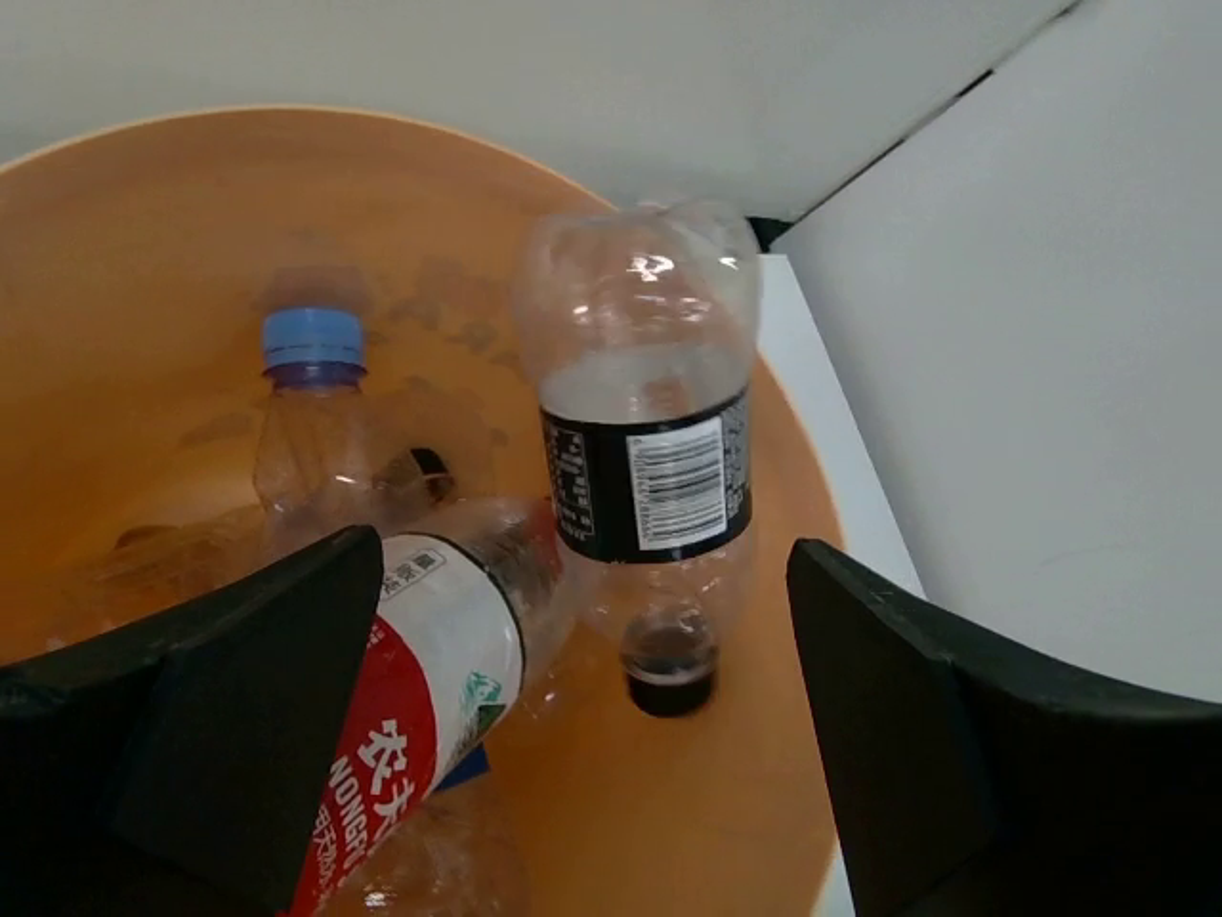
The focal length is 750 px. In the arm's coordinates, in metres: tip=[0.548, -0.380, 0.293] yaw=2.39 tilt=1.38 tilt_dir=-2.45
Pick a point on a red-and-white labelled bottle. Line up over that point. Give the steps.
Red-and-white labelled bottle: at (421, 707)
Spot straight below the gripper: (477, 605)
Error right in the picture ≈ -0.014 m
Error up in the picture ≈ -0.027 m
Picture right, in the arm's axes = (cos(yaw), sin(yaw)) = (cos(2.39), sin(2.39)) = (-0.731, 0.683)
Picture up, in the arm's axes = (-sin(yaw), cos(yaw)) = (-0.683, -0.731)
Move = error right · picture right + error up · picture up = -0.014 · (-0.731, 0.683) + (-0.027) · (-0.683, -0.731) = (0.029, 0.010) m
New position = tip + move = (0.548, -0.380) + (0.029, 0.010) = (0.577, -0.370) m
Distance to move = √(0.029² + 0.010²) = 0.031 m
Already lined up (within 0.02 m)? 0.031 ≥ 0.02, so no
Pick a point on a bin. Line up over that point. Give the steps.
Bin: at (115, 287)
Spot straight below the gripper: (477, 605)
Error right in the picture ≈ -0.095 m
Error up in the picture ≈ 0.063 m
Picture right, in the arm's axes = (cos(yaw), sin(yaw)) = (cos(2.39), sin(2.39)) = (-0.731, 0.683)
Picture up, in the arm's axes = (-sin(yaw), cos(yaw)) = (-0.683, -0.731)
Move = error right · picture right + error up · picture up = -0.095 · (-0.731, 0.683) + 0.063 · (-0.683, -0.731) = (0.026, -0.111) m
New position = tip + move = (0.548, -0.380) + (0.026, -0.111) = (0.574, -0.491) m
Distance to move = √(0.026² + (-0.111)²) = 0.114 m
Already lined up (within 0.02 m)? 0.114 ≥ 0.02, so no
